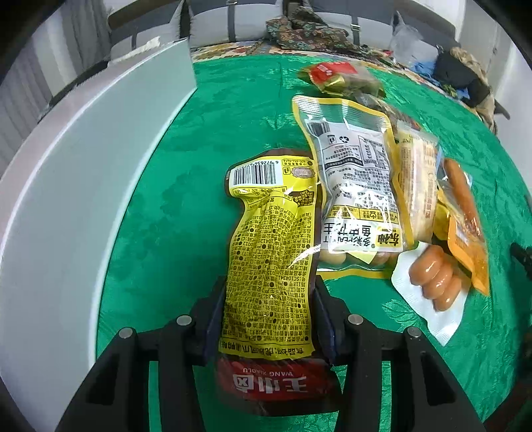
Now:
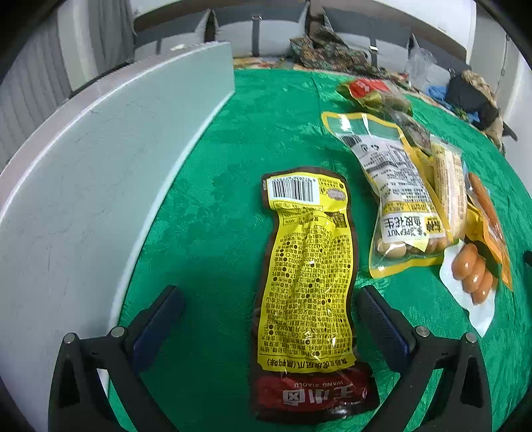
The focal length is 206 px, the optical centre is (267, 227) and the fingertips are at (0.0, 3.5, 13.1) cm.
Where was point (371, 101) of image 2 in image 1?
[332, 86]
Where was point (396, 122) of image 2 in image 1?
[364, 106]
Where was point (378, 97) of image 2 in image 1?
[341, 80]
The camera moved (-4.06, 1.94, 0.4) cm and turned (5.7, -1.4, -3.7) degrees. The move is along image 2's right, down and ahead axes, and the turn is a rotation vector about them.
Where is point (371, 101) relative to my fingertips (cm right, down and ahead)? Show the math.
In image 1: (332, 86)
Lens distortion: too large to triangulate
Depth ≈ 20.5 cm
Right of the camera ≈ 13.5 cm
Down from the camera ≈ -16.5 cm
From the fingertips = (right, down, depth) − fingertips = (13.5, -16.5, 20.5) − (0.0, 3.5, 13.1) = (13.5, -20.0, 7.4) cm
Between the fingers? no
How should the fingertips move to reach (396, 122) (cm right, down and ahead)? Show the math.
In image 1: (364, 106)
Lens distortion: too large to triangulate
Depth ≈ 20.4 cm
Right of the camera ≈ 16.8 cm
Down from the camera ≈ -13.9 cm
From the fingertips = (right, down, depth) − fingertips = (16.8, -13.9, 20.4) − (0.0, 3.5, 13.1) = (16.8, -17.4, 7.3) cm
Between the fingers? no
